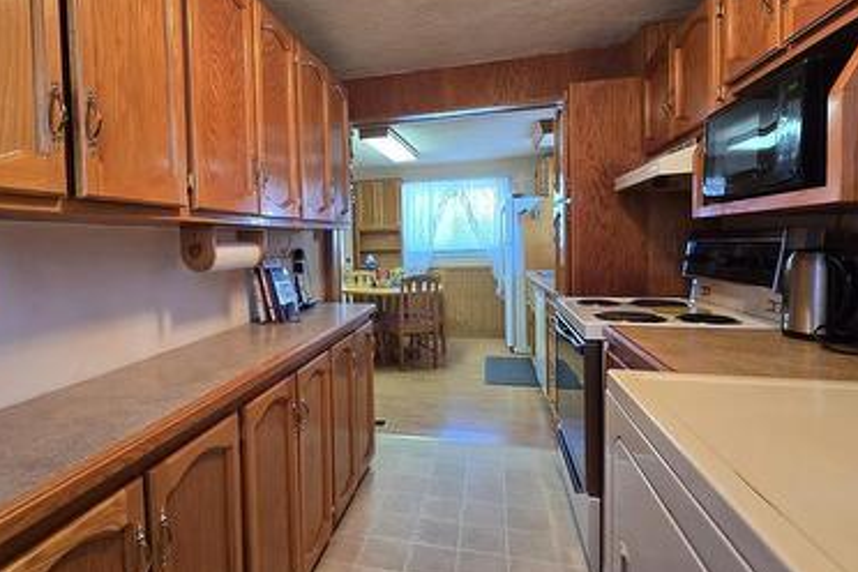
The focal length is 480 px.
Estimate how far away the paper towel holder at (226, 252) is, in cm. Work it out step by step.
Edge pixels: (179, 250), (264, 250)
Actual size ≈ 29.7 cm
Apparent size = 264 - 179 = 85 px
Distance from the camera = focal length × actual size / apparent size = 480 × 29.7 / 85 = 167.7 cm
